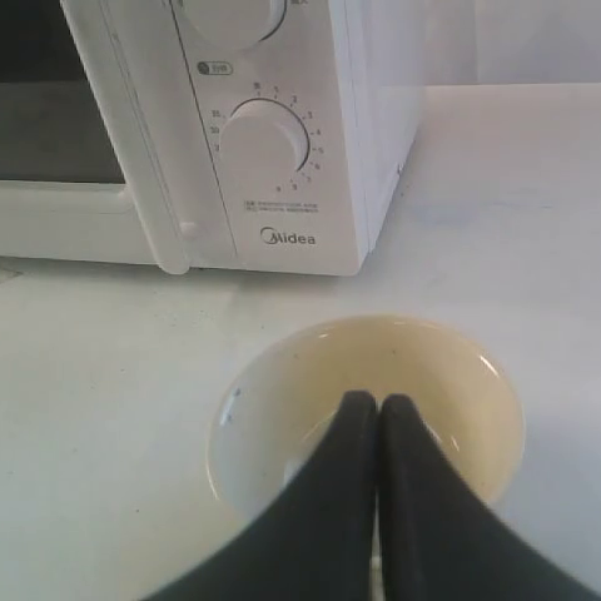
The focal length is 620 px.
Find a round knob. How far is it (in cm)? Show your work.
Position in the image: (233, 24)
Edge pixels: (194, 25), (278, 25)
Size in pixels = 278 - 194 = 84 px
True size ≈ 3.8 cm
Distance = focal length × true size / size in pixels = 620 × 3.8 / 84 = 28.0 cm
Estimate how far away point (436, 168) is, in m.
0.527
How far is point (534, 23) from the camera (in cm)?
69.5
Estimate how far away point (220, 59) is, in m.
0.302
